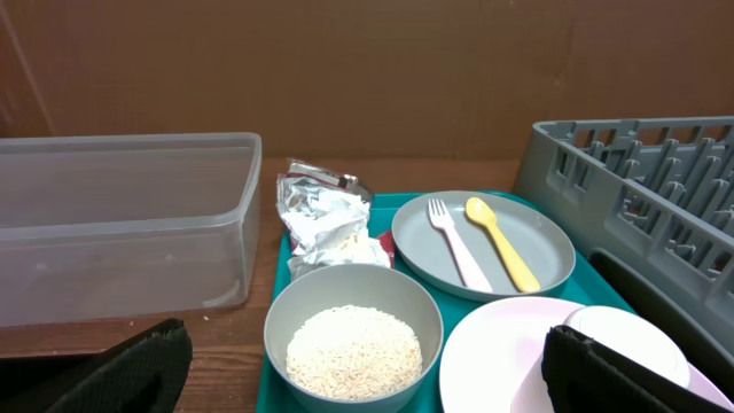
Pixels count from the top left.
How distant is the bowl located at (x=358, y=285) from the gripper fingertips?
0.210m
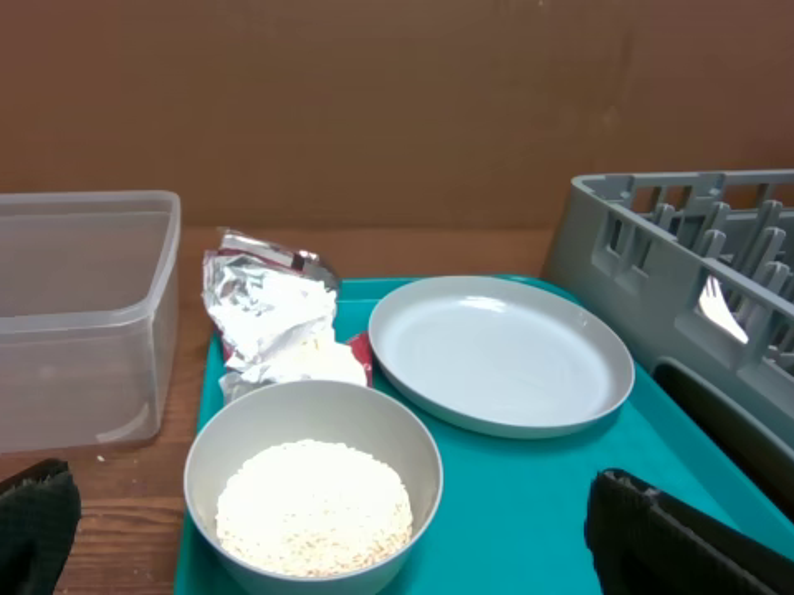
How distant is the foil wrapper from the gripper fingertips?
0.299m
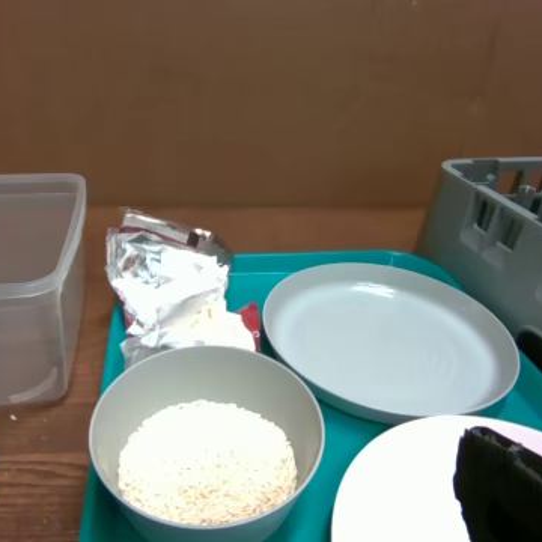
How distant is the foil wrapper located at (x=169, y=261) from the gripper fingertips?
0.299m
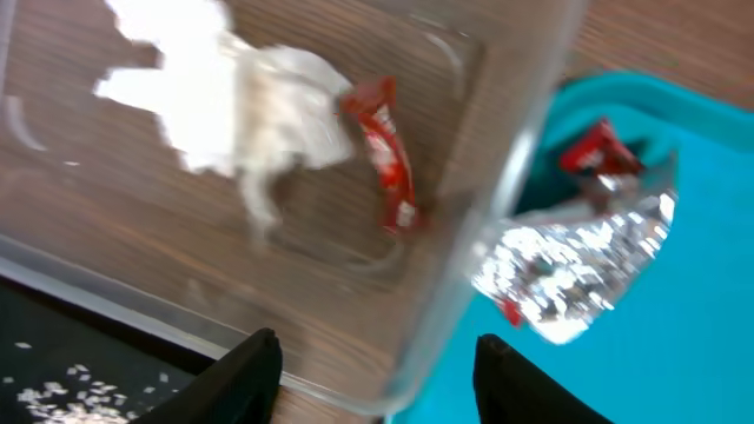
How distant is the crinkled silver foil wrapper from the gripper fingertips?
0.135m
